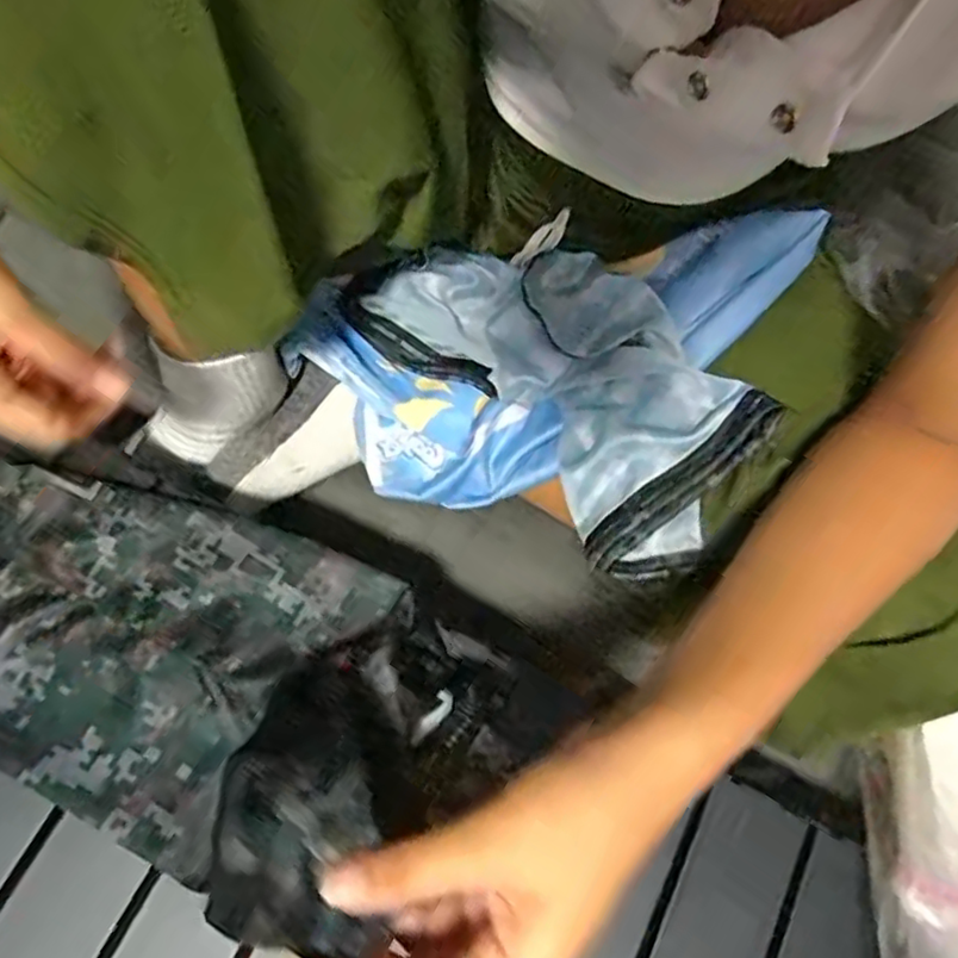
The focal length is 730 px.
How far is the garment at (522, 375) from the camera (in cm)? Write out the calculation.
Opposite edges: (281, 357), (829, 216)
Actual span ≈ 35.0 cm
Span in the image = √((829 − 281)² + (357 − 216)²) = 566 px
Distance from the camera = focal length × actual span ÷ span in the image = 730 × 35.0 ÷ 566 = 45.1 cm
